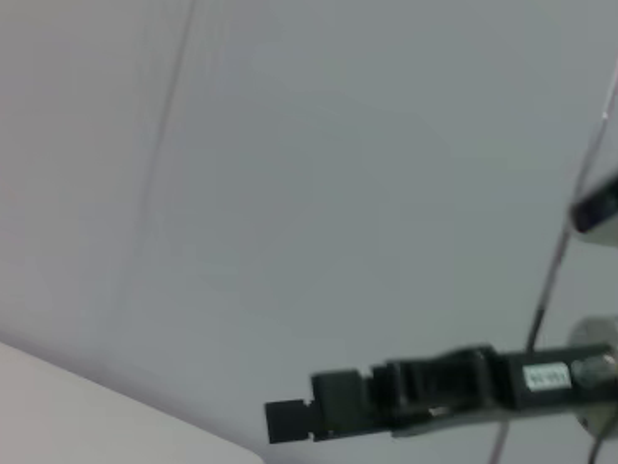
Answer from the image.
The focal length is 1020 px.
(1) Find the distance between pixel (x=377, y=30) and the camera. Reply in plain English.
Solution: The camera depth at pixel (x=377, y=30) is 85.4 cm.
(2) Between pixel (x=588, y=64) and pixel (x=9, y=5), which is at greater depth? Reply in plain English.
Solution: Between pixel (x=588, y=64) and pixel (x=9, y=5), the greater distance from the camera belongs to pixel (x=9, y=5).
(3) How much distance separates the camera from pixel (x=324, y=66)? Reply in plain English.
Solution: The camera is separated from pixel (x=324, y=66) by 87.2 cm.
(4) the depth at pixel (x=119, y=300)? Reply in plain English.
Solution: The camera depth at pixel (x=119, y=300) is 94.4 cm.
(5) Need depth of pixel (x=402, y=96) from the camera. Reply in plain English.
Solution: Seen from the camera, pixel (x=402, y=96) lies at a depth of 84.5 cm.
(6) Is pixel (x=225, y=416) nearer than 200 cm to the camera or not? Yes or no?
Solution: Yes
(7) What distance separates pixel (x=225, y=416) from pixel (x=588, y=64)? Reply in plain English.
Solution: The real-world distance between pixel (x=225, y=416) and pixel (x=588, y=64) is approximately 42.7 cm.
